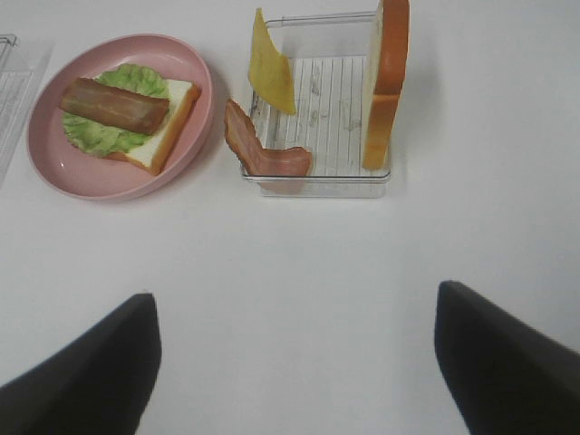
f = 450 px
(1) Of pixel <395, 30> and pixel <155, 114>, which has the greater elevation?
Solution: pixel <395, 30>
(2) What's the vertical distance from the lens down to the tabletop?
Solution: approx. 15.5 inches
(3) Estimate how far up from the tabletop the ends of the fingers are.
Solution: approx. 10.7 inches
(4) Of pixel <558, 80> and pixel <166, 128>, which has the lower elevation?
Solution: pixel <558, 80>
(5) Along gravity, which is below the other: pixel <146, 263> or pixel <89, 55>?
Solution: pixel <146, 263>
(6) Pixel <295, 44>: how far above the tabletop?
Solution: approx. 0.6 inches
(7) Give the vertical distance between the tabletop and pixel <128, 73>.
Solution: approx. 1.1 inches
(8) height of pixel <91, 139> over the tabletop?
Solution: approx. 1.1 inches
